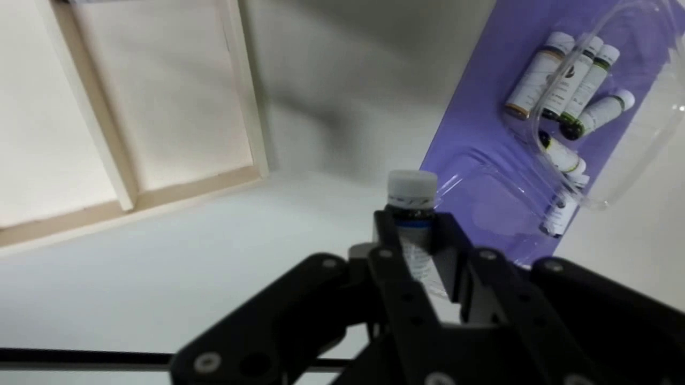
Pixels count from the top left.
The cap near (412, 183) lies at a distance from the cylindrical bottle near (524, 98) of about 242 mm.
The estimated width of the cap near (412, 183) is 21 mm.
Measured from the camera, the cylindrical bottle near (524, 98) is 353 mm away.
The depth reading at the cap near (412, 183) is 168 mm.
